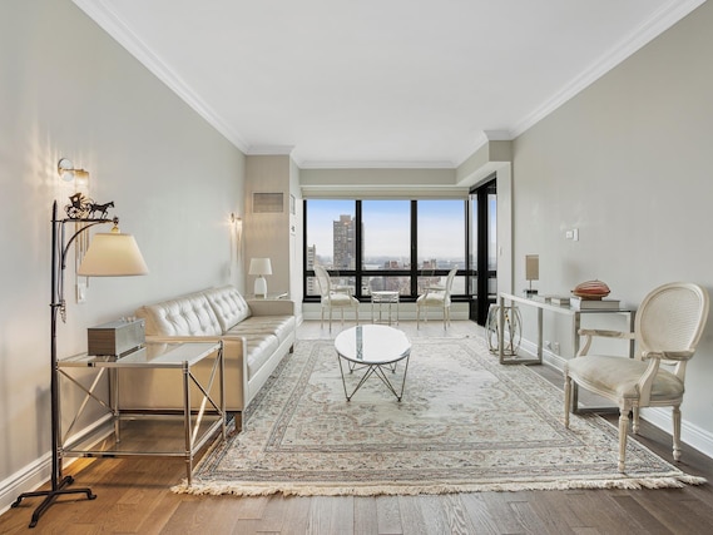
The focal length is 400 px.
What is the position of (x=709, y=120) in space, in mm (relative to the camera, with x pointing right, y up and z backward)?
(2072, 860, -2344)

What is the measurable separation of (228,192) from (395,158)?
2755 mm

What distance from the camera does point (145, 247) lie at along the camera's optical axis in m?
3.11

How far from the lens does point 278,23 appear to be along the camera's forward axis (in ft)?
8.97

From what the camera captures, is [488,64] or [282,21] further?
[488,64]

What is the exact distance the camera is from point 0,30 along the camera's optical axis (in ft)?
6.11

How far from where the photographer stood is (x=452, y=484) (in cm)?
206

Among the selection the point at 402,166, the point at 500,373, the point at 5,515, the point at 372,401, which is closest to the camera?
the point at 5,515

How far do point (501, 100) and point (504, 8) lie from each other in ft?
5.45

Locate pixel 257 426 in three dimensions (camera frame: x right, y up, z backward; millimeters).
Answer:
(-681, -1095, -2765)

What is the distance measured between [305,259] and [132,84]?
4671 millimetres

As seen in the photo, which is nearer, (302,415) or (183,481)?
(183,481)

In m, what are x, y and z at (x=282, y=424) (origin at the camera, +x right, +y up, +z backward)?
(-0.52, -1.09, -2.80)

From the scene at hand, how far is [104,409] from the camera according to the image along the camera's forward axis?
103 inches

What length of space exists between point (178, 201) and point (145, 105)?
33.3 inches

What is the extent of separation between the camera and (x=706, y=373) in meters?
2.40

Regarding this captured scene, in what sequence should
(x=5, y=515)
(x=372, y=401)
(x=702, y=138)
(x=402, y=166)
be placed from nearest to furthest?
(x=5, y=515) < (x=702, y=138) < (x=372, y=401) < (x=402, y=166)

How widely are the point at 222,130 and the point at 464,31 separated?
10.2 ft

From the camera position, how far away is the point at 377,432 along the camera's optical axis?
2.65m

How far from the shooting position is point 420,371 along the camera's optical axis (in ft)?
13.2

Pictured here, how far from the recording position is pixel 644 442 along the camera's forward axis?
249cm

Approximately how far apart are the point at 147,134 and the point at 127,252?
1586mm

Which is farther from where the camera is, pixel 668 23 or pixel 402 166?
pixel 402 166
